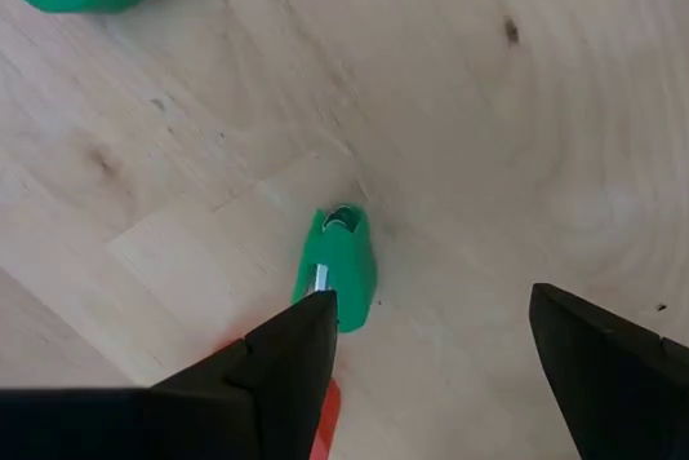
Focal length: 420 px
> How much should the hand move in the plane perpendicular to the gripper's axis to point right at the small green staple remover @ (336,268)? (Unit: cm) Answer in a sentence.
To line the gripper up with the small green staple remover @ (336,268), it should move 2.7 cm left and 0.2 cm up.
> Give the depth of the small green staple remover @ (336,268) relative to the camera. (Unit: cm) Answer in a sentence.
The distance between the lens and the small green staple remover @ (336,268) is 12.4 cm.
